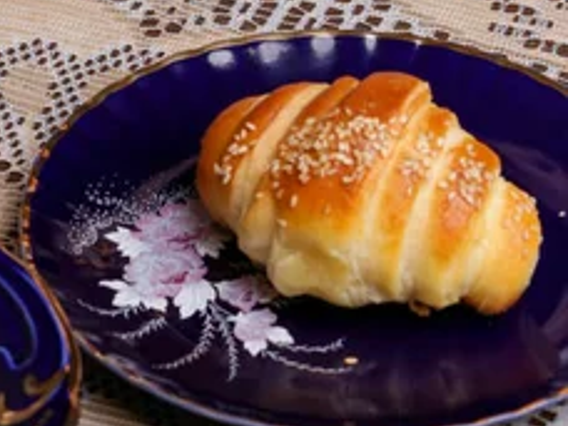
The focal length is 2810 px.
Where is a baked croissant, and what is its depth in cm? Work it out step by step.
Location: (369, 198)
Edges: (203, 143), (536, 252)
Size in the image = sqrt((536 - 203)**2 + (252 - 143)**2) = 350 px
Physical size ~ 9.5 cm
Distance = focal length * physical size / size in the image = 2810 * 9.5 / 350 = 76.3 cm
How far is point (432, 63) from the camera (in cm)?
82.8
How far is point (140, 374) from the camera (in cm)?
74.2
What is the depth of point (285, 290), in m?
0.77
